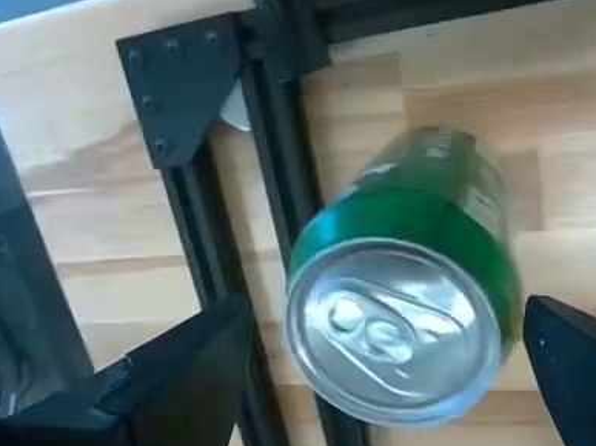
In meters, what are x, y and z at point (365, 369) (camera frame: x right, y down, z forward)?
(0.015, 0.032, 0.107)

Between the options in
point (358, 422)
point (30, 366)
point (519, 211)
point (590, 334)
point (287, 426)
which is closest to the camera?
point (590, 334)

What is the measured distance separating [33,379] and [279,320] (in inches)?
52.04

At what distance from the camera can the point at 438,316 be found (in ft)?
0.328

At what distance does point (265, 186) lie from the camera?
233 millimetres

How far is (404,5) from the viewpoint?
18.7 centimetres

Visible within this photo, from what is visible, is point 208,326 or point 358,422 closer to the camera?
point 208,326

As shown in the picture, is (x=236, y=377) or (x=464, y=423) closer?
(x=236, y=377)

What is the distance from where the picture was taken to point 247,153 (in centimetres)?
25.3

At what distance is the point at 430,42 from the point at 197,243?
14.7cm

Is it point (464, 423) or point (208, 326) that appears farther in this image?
point (464, 423)

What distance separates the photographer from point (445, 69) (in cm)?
20.6

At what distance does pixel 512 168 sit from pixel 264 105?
11.2 centimetres

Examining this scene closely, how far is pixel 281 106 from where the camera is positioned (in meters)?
0.217

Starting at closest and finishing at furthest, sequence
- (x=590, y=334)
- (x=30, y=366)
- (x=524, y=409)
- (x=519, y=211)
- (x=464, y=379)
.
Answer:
(x=590, y=334) → (x=464, y=379) → (x=519, y=211) → (x=524, y=409) → (x=30, y=366)

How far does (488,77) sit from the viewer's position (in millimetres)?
201

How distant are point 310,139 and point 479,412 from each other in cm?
17.1

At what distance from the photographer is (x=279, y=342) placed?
11.31 inches

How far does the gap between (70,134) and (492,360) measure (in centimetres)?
26.3

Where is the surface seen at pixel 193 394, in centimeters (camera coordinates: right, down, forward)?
(-1.5, 2.6, 7.6)

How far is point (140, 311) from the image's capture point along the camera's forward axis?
0.319 m

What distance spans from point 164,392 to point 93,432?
14 millimetres

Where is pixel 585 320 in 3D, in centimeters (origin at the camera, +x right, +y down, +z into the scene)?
(5.3, 1.8, 8.7)
